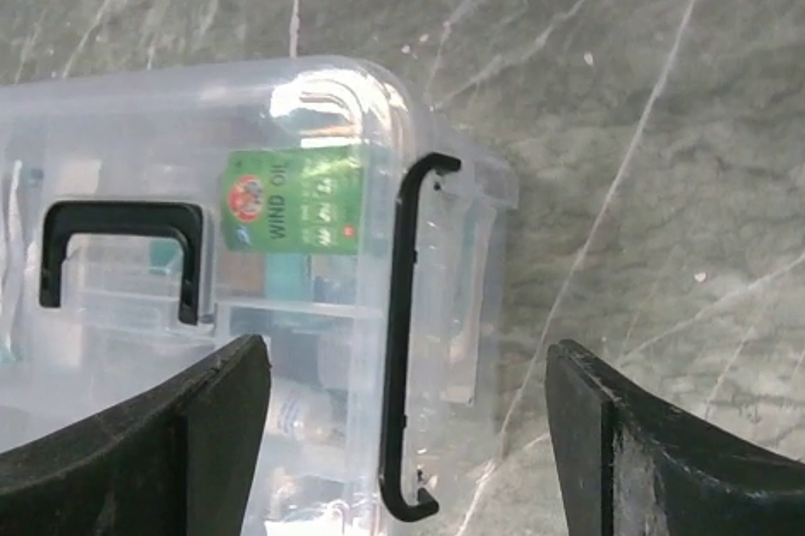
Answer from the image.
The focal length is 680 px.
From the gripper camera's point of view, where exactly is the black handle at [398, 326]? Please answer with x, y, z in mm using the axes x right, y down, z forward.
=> (-10, 16, 195)
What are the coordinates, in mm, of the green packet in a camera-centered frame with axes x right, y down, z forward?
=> (-45, -23, 213)
